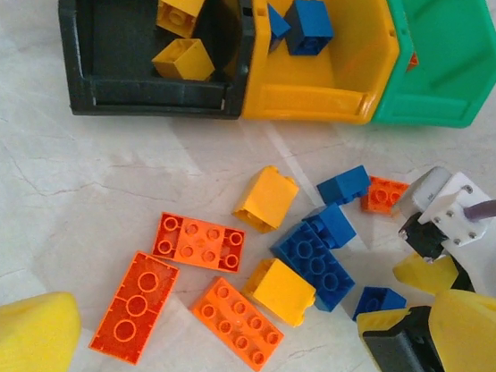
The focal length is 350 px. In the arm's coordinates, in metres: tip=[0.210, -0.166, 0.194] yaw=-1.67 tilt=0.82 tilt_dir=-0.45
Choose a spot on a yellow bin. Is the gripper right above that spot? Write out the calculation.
Yellow bin: pixel (364, 42)
Spot straight below the gripper: (172, 297)
Offset right in the picture: about 0.145 m
Offset up in the picture: about 0.207 m
Picture right, in the arm's axes = (cos(yaw), sin(yaw)) = (cos(-1.67), sin(-1.67)) = (-0.099, -0.995)
Picture up, in the arm's axes = (-sin(yaw), cos(yaw)) = (0.995, -0.099)
Move = offset right * picture right + offset up * picture up = 0.145 * (-0.099, -0.995) + 0.207 * (0.995, -0.099) = (0.192, -0.165) m
Goal = tip + move = (0.210, -0.166) + (0.192, -0.165) = (0.402, -0.331) m
Length of the move = sqrt(0.192^2 + (-0.165)^2) = 0.253 m
Lined up (within 0.02 m)? 0.253 >= 0.02, so no
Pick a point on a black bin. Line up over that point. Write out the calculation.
Black bin: pixel (78, 51)
Spot straight below the gripper: (172, 297)
Offset right in the picture: about -0.072 m
Offset up in the picture: about 0.146 m
Picture right, in the arm's axes = (cos(yaw), sin(yaw)) = (cos(-1.67), sin(-1.67)) = (-0.099, -0.995)
Picture up, in the arm's axes = (-sin(yaw), cos(yaw)) = (0.995, -0.099)
Move = offset right * picture right + offset up * picture up = -0.072 * (-0.099, -0.995) + 0.146 * (0.995, -0.099) = (0.152, 0.057) m
Goal = tip + move = (0.210, -0.166) + (0.152, 0.057) = (0.362, -0.109) m
Length of the move = sqrt(0.152^2 + 0.057^2) = 0.162 m
Lined up before the move (within 0.02 m)? 0.162 >= 0.02, so no
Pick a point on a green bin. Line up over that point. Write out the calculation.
Green bin: pixel (444, 33)
Spot straight below the gripper: (172, 297)
Offset right in the picture: about 0.262 m
Offset up in the picture: about 0.257 m
Picture right, in the arm's axes = (cos(yaw), sin(yaw)) = (cos(-1.67), sin(-1.67)) = (-0.099, -0.995)
Picture up, in the arm's axes = (-sin(yaw), cos(yaw)) = (0.995, -0.099)
Move = offset right * picture right + offset up * picture up = 0.262 * (-0.099, -0.995) + 0.257 * (0.995, -0.099) = (0.230, -0.286) m
Goal = tip + move = (0.210, -0.166) + (0.230, -0.286) = (0.440, -0.452) m
Length of the move = sqrt(0.230^2 + (-0.286)^2) = 0.367 m
Lined up before the move (within 0.02 m)? 0.367 >= 0.02, so no
